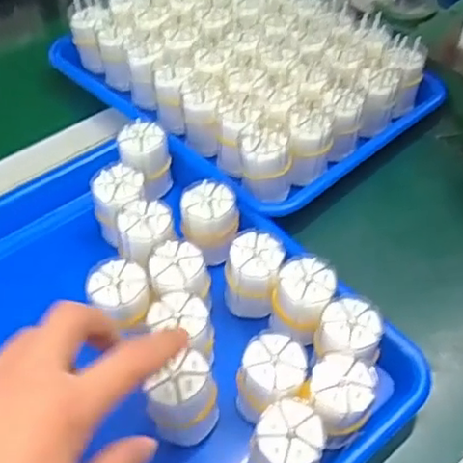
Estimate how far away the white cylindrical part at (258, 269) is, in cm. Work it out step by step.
Edges: (261, 231), (239, 317)
Physical span ≈ 6.3 cm
Span in the image = √((261 − 239)² + (317 − 231)²) = 89 px
Focal length ≈ 620 px
Distance = focal length × physical span ÷ span in the image = 620 × 6.3 ÷ 89 = 43.9 cm
